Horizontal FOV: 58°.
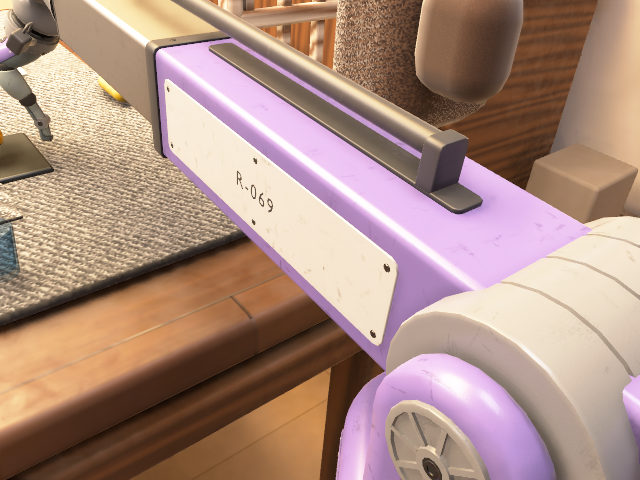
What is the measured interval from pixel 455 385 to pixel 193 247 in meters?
0.518

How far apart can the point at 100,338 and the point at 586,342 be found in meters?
0.489

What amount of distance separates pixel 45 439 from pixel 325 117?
15.06 inches

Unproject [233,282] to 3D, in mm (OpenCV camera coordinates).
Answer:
(-99, 49, 663)

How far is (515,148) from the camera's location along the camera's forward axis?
2111mm

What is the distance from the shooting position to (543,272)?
0.248m

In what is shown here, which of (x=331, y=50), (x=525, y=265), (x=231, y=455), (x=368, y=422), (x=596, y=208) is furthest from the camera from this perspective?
(x=331, y=50)

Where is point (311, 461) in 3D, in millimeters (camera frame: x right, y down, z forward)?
(-20, 521, 1362)

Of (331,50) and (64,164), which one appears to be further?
(331,50)

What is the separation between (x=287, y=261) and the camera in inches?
14.38

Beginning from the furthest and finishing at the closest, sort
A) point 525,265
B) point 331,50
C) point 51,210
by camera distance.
point 331,50 > point 51,210 > point 525,265

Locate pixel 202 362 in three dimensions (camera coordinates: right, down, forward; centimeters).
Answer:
(-12.0, 12.5, 59.1)

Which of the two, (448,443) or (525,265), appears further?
(525,265)

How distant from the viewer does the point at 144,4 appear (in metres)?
0.541

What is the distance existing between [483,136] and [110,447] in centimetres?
166.7

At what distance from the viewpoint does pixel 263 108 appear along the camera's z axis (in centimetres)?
36.5

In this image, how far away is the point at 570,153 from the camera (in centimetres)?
207.7

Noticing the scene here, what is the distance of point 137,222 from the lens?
28.40 inches

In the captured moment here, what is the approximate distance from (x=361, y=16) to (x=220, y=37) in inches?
25.10

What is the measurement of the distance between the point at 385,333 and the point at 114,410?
34.9cm

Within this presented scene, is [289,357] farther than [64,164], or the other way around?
[64,164]

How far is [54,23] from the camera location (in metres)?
0.727

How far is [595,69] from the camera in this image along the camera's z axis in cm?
215.2
